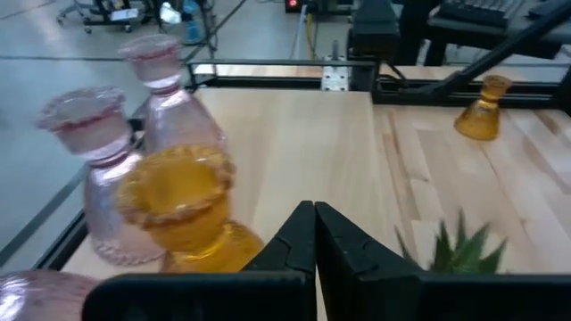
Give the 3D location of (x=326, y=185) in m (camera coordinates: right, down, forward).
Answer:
(0.031, 0.018, 0.233)

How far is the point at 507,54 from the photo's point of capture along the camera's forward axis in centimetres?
46.7

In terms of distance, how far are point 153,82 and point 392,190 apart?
1.086 ft

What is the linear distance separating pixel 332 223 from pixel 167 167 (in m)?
0.064

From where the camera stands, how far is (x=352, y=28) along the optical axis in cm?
48.9

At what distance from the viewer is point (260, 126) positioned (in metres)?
0.297

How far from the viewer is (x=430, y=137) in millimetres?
470

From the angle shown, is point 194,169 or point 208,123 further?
point 208,123

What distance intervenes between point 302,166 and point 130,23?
3.729 m

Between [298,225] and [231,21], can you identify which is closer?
[298,225]

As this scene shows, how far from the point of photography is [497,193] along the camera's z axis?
0.387m

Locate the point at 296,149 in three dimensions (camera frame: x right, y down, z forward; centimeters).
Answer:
(0.8, -1.3, 26.8)

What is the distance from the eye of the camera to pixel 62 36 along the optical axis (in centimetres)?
317.9

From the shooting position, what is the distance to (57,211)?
1.443 metres

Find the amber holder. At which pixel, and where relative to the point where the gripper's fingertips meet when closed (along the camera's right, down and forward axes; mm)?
[183, 214], offset (-46, -1, -10)

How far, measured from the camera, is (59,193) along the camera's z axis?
5.008ft

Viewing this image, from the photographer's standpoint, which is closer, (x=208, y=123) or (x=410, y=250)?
(x=208, y=123)

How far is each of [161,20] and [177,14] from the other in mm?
178
